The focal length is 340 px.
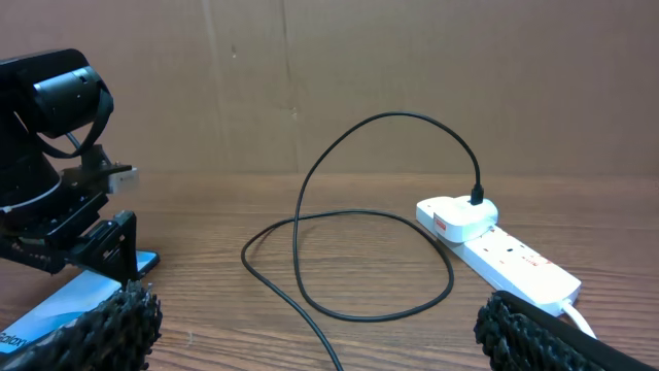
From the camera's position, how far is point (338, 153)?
63.0 cm

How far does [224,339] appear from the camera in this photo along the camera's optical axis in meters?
0.311

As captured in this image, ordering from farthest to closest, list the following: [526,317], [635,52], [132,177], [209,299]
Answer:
[635,52]
[132,177]
[209,299]
[526,317]

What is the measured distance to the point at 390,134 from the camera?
1.967ft

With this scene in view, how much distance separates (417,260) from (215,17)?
0.511 meters

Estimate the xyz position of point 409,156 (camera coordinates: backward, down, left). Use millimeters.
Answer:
(-609, -51, -151)

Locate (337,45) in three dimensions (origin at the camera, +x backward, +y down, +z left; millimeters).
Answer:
(-555, -230, -18)

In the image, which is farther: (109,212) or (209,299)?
(109,212)

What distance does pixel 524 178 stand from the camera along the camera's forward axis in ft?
1.861

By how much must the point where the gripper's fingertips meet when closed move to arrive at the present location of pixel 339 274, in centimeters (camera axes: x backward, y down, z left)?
(-28.7, 6.8, -1.5)

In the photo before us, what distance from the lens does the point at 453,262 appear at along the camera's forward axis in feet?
1.267

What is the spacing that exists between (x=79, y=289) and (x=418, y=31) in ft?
1.894

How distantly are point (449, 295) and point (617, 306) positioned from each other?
0.496 ft

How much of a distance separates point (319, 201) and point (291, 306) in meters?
0.225

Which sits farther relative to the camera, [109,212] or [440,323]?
[109,212]

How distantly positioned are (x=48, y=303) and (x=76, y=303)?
0.033 m

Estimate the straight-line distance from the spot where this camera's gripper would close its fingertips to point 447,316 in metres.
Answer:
0.266

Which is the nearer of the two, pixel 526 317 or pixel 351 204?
pixel 526 317

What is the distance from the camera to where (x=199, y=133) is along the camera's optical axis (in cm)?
66.4

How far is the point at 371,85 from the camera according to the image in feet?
1.872

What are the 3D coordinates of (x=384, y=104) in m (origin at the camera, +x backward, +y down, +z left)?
(-0.580, -0.138, -0.101)

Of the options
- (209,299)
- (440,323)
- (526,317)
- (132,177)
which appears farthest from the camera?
(132,177)

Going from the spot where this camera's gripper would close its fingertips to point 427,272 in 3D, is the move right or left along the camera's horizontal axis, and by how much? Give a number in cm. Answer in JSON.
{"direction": "right", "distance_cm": 11.4}

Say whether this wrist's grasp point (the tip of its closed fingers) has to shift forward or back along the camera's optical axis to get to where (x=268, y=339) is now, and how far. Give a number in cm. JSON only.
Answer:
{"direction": "forward", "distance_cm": 21.3}

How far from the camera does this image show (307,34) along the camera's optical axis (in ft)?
1.824

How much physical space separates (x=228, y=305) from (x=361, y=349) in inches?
5.82

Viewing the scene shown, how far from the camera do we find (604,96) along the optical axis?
51.5 cm
